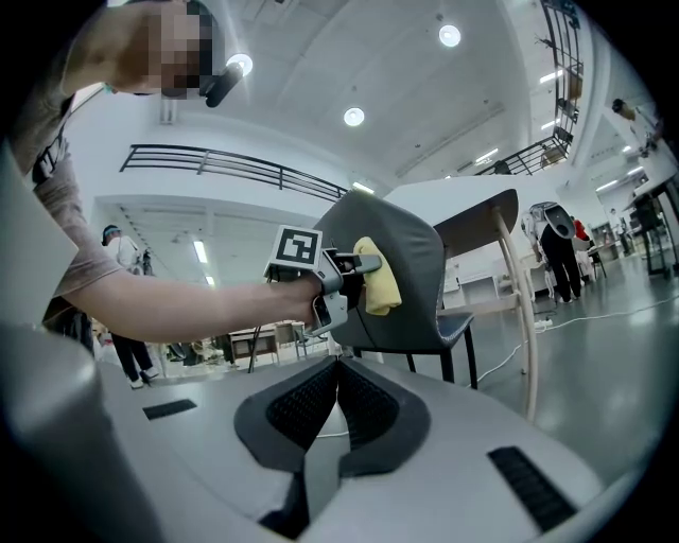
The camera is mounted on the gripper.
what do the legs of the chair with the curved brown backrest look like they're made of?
light-coloured wood
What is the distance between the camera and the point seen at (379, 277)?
around 1.0 feet
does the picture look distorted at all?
yes, it has a strong fisheye curve with dark corners.
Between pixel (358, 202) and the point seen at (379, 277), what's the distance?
around 0.6 feet
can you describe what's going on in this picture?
a person with a gripper device on their hand is holding a yellow cloth against the back of a grey chair. they're in a big, bright indoor space with a shiny floor and upper-level railings. a few other people and more furniture are in the background.
